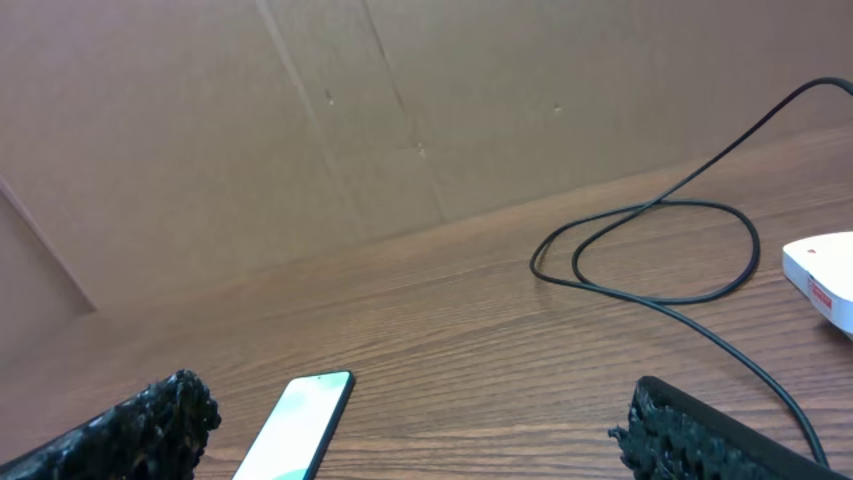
Prompt: How much reach is still needed along the approach axis to get level with the white adapter at x=816, y=255?
[A] 5 centimetres
[B] 39 centimetres
[C] 20 centimetres
[D] 10 centimetres
Response: C

Prompt: Would the phone at x=295, y=438 remain out ahead of the end effector after it moves 30 centimetres forward?
[A] Yes
[B] No
Response: B

Prompt: What vertical jog, in the gripper's frame, puts the fingertips in line with the phone at x=295, y=438?
[A] up by 23 centimetres
[B] down by 23 centimetres
Response: B

Prompt: Relative to the TCP, is the white adapter at x=816, y=255 off to the right?
[A] No
[B] Yes
Response: B

Prompt: Please report the left/right offset of the phone at x=295, y=438 from the gripper.
[A] left by 11 centimetres
[B] right by 11 centimetres
Response: A

